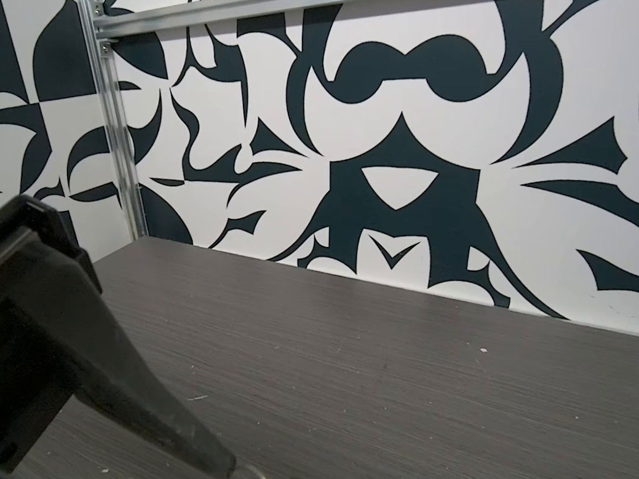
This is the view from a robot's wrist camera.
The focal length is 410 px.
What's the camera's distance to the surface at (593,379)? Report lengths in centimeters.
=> That's 48.6 cm.
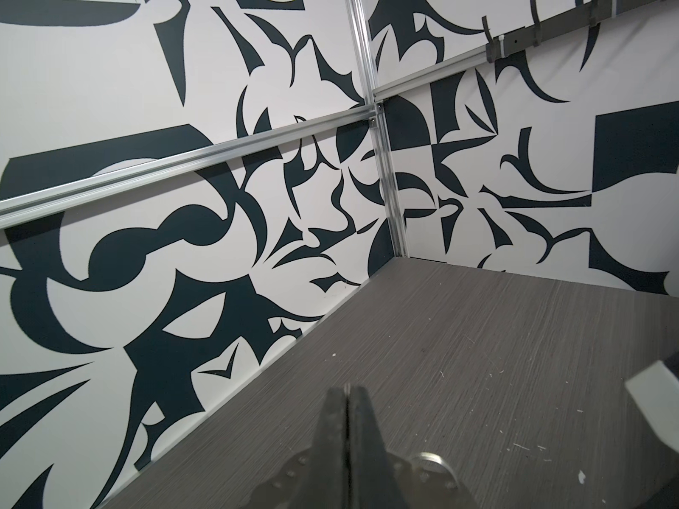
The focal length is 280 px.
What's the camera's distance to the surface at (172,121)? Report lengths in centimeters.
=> That's 46.7 cm.
